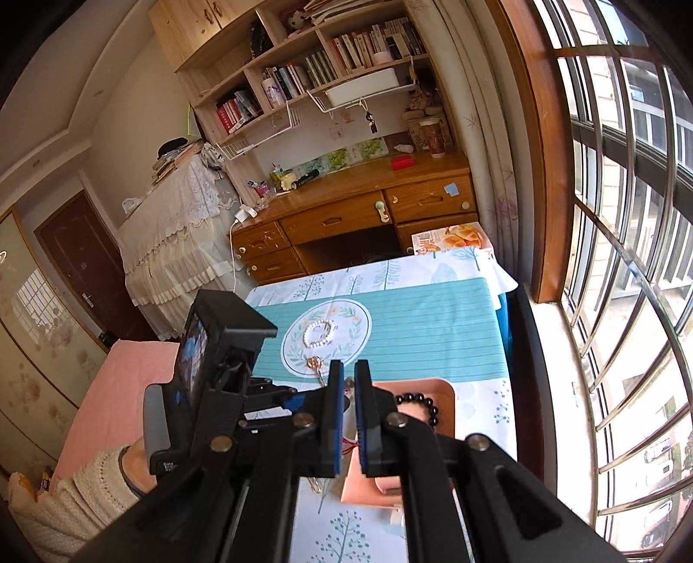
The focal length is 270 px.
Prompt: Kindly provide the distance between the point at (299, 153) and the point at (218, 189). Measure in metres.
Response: about 0.5 meters

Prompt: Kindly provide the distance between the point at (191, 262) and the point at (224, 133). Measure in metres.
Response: about 0.8 meters

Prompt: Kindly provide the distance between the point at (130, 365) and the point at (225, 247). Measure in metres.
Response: about 0.9 meters

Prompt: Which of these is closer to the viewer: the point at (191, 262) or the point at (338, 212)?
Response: the point at (338, 212)

